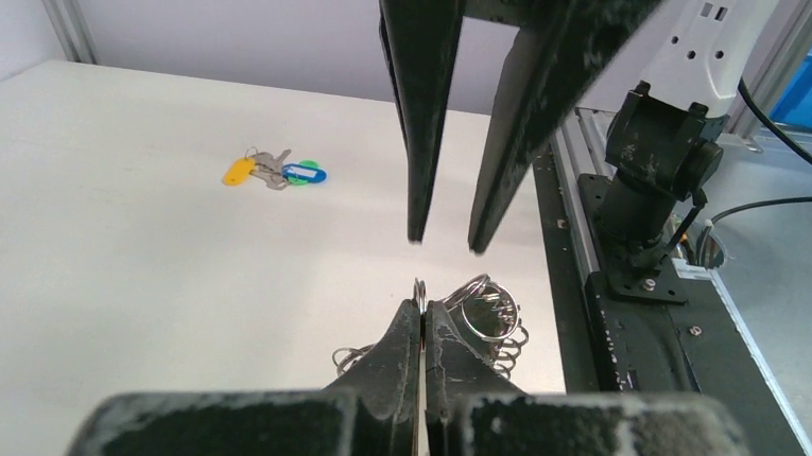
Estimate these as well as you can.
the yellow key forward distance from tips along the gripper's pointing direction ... 0.301 m
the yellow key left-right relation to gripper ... left
